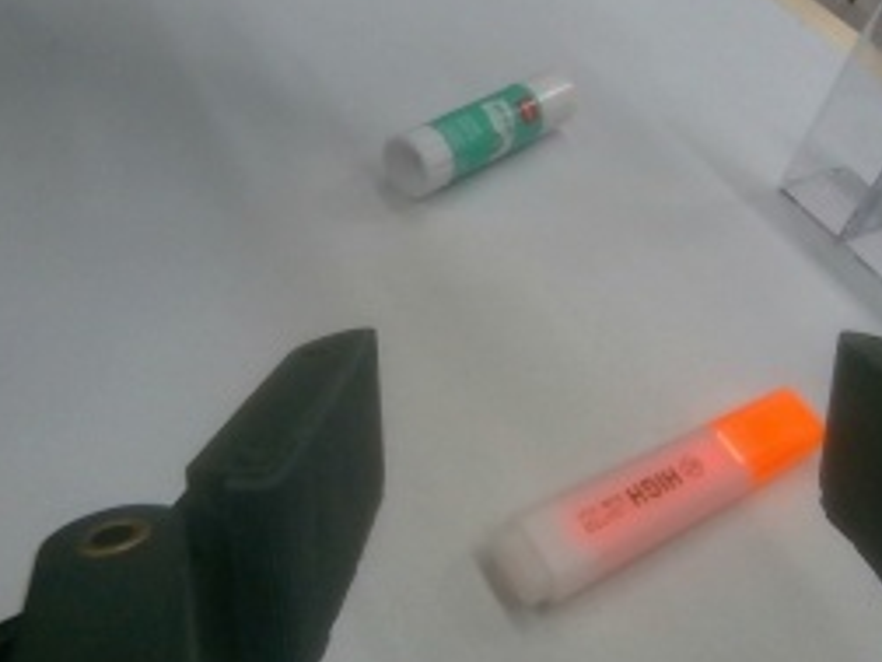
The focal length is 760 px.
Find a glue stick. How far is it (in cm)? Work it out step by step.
Pixel: (477, 134)
Opposite edges: (466, 106), (494, 162)
Apparent span = √((494 − 466)² + (162 − 106)²) = 63 px
Actual span ≈ 2.5 cm
Distance = focal length × actual span ÷ apparent span = 760 × 2.5 ÷ 63 = 30.2 cm
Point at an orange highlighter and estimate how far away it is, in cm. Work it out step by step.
Pixel: (656, 495)
Opposite edges: (635, 460), (671, 532)
Apparent span = √((671 − 635)² + (532 − 460)²) = 80 px
Actual span ≈ 2.2 cm
Distance = focal length × actual span ÷ apparent span = 760 × 2.2 ÷ 80 = 20.9 cm
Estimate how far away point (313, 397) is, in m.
0.08
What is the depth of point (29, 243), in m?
0.24
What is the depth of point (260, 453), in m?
0.07
